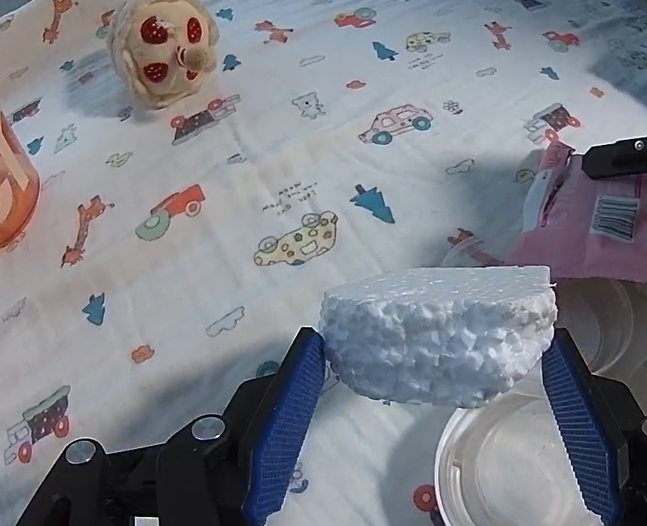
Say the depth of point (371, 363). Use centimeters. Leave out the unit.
10.6
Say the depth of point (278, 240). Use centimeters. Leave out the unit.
24.7
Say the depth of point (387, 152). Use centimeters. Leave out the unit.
28.0
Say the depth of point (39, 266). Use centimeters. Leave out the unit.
24.5
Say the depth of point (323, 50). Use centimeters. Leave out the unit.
34.9
